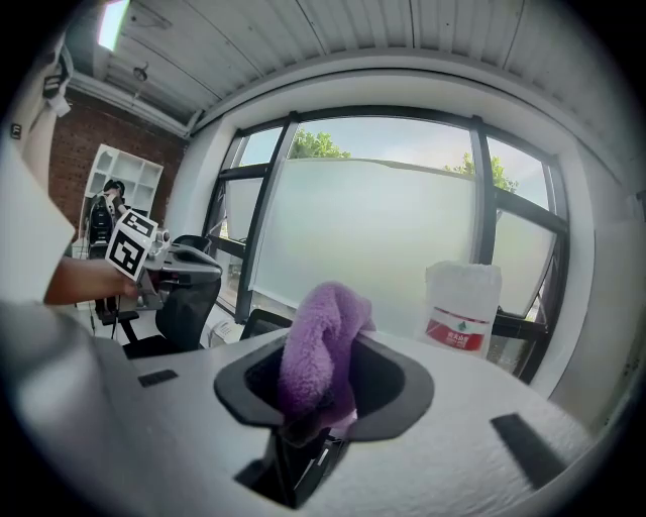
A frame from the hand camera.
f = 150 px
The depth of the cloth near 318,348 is 0.07 m.
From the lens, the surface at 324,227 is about 1.16 m away.
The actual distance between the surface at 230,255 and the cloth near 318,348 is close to 1.96 m.
